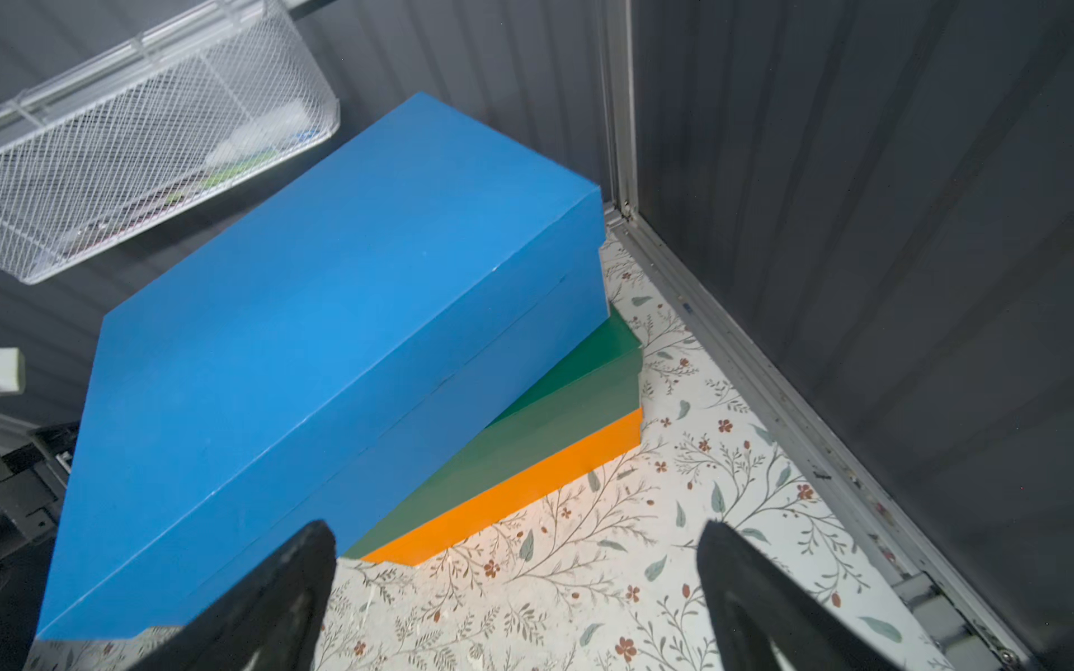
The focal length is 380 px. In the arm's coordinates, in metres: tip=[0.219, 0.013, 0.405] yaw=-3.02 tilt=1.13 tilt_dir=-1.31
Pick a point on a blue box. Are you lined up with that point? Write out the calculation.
Blue box: at (311, 362)
Spot straight below the gripper: (629, 615)
Error right in the picture ≈ -0.134 m
Error up in the picture ≈ 0.094 m
Picture right, in the arm's axes = (cos(yaw), sin(yaw)) = (cos(-3.02), sin(-3.02)) = (-0.993, -0.121)
Picture up, in the arm's axes = (-sin(yaw), cos(yaw)) = (0.121, -0.993)
Move = error right * picture right + error up * picture up = -0.134 * (-0.993, -0.121) + 0.094 * (0.121, -0.993) = (0.144, -0.077) m
New position = tip + move = (0.219, 0.013) + (0.144, -0.077) = (0.363, -0.064) m
Length of the move = sqrt(0.144^2 + (-0.077)^2) = 0.163 m
Lined up (within 0.02 m)? 0.163 >= 0.02, so no
